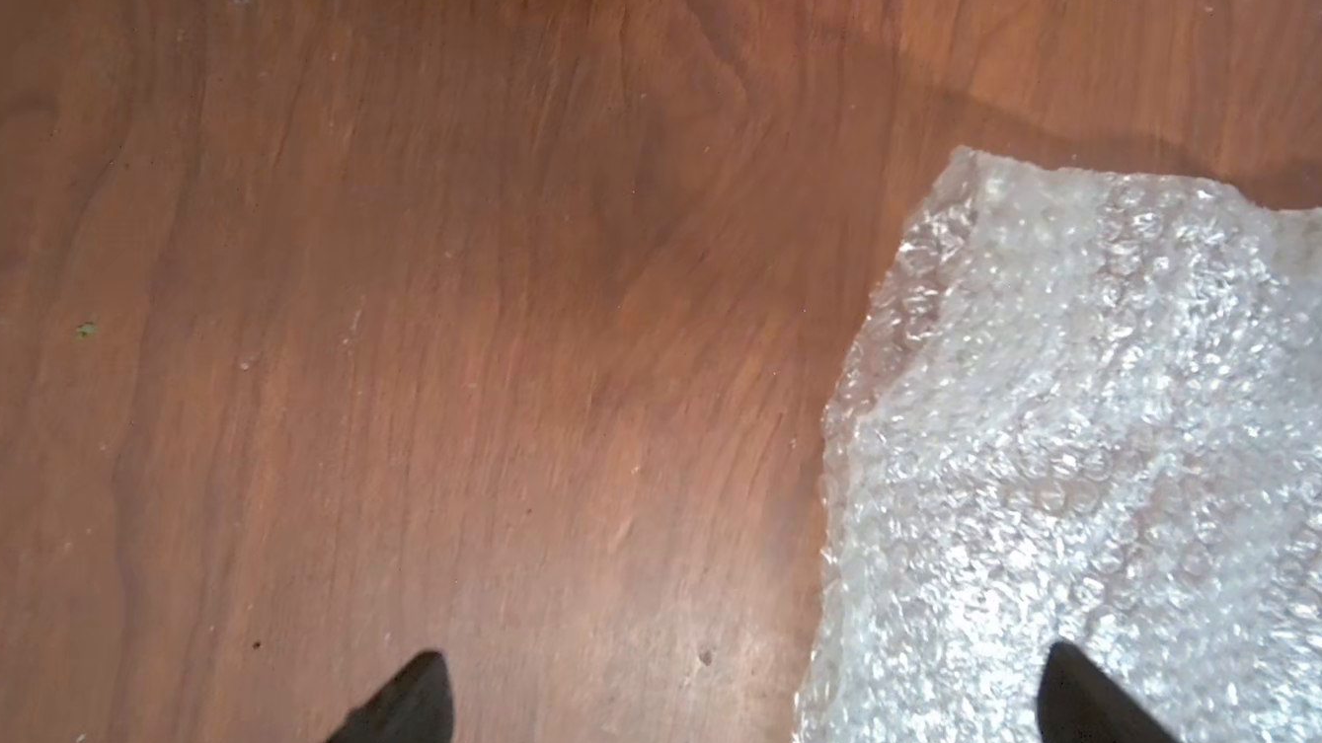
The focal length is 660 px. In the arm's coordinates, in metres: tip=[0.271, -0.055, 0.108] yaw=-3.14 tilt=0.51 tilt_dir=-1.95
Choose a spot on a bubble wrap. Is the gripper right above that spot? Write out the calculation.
Bubble wrap: pixel (1314, 459)
Where the gripper would land: (687, 473)
Gap right in the image ≈ 0.215 m
Gap up in the image ≈ -0.006 m (as if seen from straight overhead; perspective puts the point's pixel above the landing spot)
Image right, in the arm's axes = (cos(yaw), sin(yaw)) = (cos(-3.14), sin(-3.14)) = (-1.000, -0.002)
Image up, in the arm's axes = (-sin(yaw), cos(yaw)) = (0.002, -1.000)
Move = gap right × image right + gap up × image up = 0.215 × (-1.000, -0.002) + (-0.006) × (0.002, -1.000) = (-0.215, 0.006) m
Goal = tip + move = (0.271, -0.055) + (-0.215, 0.006) = (0.056, -0.049) m
Distance to move = √((-0.215)² + 0.006²) = 0.215 m
Lined up (within 0.02 m)? 0.215 ≥ 0.02, so no
